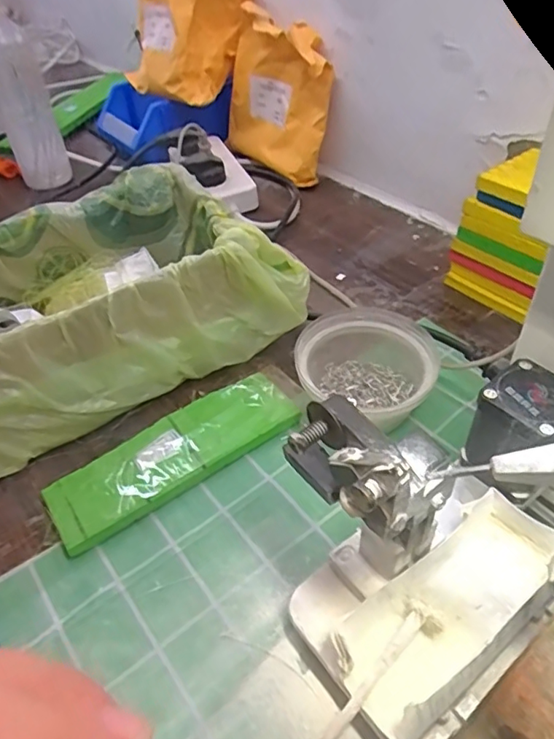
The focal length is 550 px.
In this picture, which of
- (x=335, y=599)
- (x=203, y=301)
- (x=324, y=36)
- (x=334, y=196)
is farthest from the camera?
(x=334, y=196)

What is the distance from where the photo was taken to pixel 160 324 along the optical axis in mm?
393

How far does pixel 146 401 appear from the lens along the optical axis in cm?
41.6

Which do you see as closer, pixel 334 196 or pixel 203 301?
pixel 203 301

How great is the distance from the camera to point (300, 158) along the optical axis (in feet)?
2.093

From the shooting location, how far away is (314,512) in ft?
1.164

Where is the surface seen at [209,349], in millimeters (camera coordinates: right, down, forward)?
(-52, -15, 423)

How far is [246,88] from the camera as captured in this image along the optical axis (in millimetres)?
671

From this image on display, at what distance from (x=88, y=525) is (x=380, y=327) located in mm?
244

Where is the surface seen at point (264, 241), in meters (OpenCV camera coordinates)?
(-0.009, -0.095, 0.405)

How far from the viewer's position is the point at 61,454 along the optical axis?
397 mm

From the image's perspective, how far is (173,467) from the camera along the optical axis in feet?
1.209

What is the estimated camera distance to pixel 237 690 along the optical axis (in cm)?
28.6

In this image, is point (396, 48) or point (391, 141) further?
point (391, 141)

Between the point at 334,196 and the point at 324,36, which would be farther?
the point at 334,196

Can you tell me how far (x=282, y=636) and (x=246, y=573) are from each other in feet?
0.139

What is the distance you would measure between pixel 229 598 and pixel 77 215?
1.014ft

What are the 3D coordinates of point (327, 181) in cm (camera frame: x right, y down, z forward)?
(6.3, -23.4, 67.9)

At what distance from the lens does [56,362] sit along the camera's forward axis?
1.212ft

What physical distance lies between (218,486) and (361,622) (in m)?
0.138

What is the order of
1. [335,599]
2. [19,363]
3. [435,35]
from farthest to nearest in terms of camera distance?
[435,35], [19,363], [335,599]

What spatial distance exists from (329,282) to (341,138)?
23.6 cm

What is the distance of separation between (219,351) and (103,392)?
93 mm
